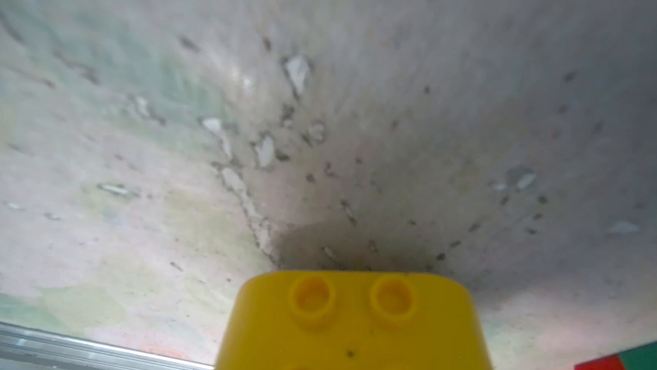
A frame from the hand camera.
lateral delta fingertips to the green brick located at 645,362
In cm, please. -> 11.6 to the right
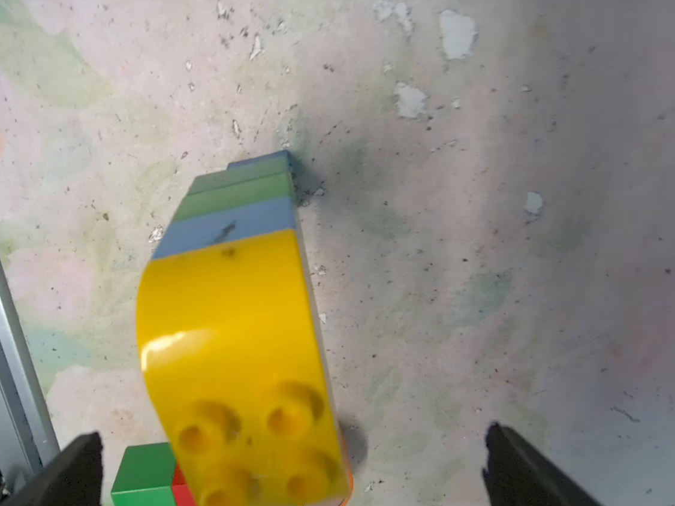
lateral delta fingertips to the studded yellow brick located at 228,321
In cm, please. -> 1.1 to the left
